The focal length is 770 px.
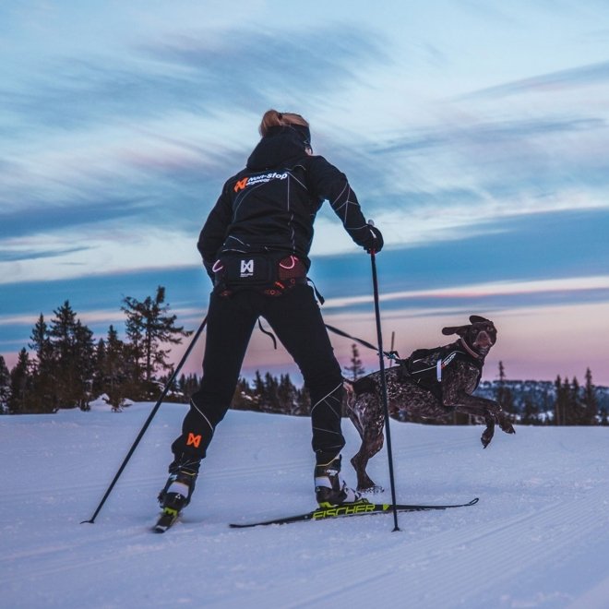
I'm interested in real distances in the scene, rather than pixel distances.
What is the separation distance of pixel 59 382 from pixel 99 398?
180 inches

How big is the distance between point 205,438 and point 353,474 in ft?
10.1

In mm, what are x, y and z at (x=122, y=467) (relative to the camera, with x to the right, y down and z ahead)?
(-1043, 932, 4422)

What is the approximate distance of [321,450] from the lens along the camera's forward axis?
4492 mm

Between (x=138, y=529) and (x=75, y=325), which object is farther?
(x=75, y=325)

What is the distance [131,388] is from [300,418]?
339 inches

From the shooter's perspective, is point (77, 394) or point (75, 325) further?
point (75, 325)

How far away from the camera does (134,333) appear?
43438 mm

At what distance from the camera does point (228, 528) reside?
3.94 metres

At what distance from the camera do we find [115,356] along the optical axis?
25.6m

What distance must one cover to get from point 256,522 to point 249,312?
117 centimetres

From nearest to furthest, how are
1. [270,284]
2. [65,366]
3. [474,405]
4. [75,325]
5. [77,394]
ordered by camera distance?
[270,284] < [474,405] < [77,394] < [65,366] < [75,325]

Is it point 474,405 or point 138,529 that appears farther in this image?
point 474,405

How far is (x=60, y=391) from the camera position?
24.4 meters

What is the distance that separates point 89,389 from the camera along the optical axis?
1085 inches

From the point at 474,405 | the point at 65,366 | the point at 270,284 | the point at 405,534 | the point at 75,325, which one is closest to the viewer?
the point at 405,534

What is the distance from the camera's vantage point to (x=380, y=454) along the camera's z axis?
30.8 feet

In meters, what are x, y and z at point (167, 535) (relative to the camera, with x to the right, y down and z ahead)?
(-0.66, 1.11, 3.70)

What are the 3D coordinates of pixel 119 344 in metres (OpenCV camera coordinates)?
(-6.17, 1.34, 25.77)

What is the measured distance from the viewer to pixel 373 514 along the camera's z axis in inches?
173

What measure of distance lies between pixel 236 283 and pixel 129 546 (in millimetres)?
1598

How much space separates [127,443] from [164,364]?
106 feet

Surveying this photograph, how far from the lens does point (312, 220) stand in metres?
4.66
